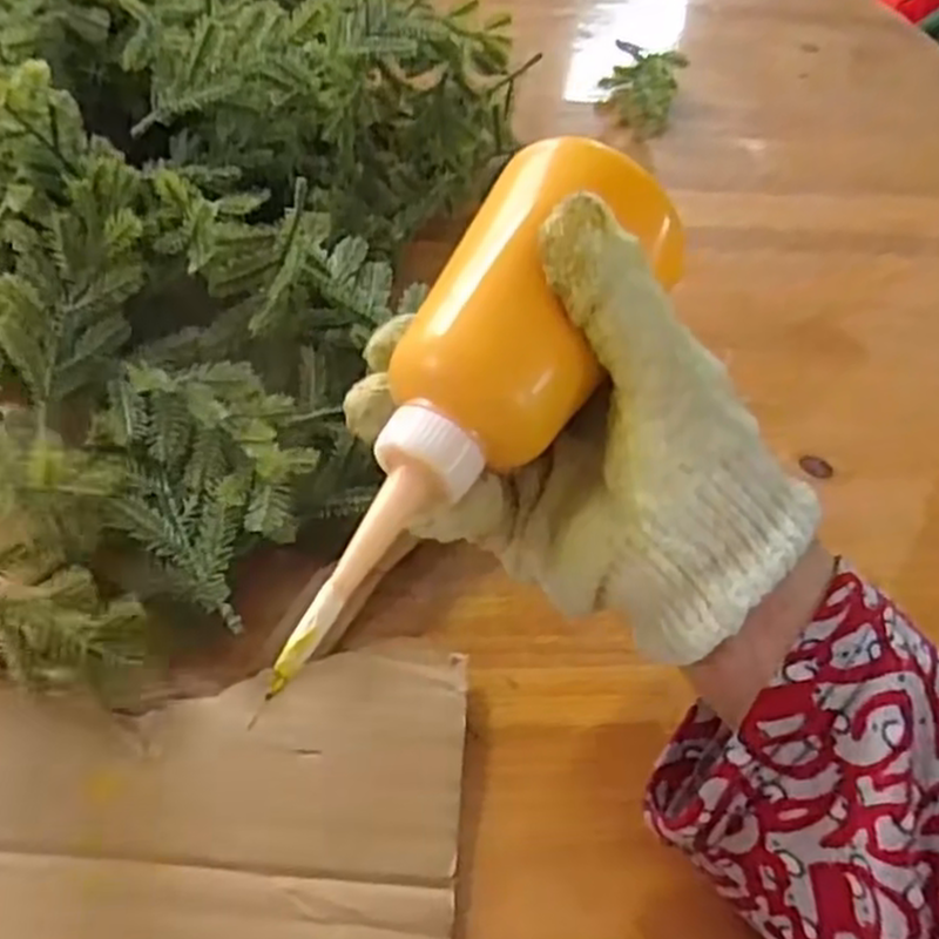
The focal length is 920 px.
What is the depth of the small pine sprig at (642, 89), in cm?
62.5
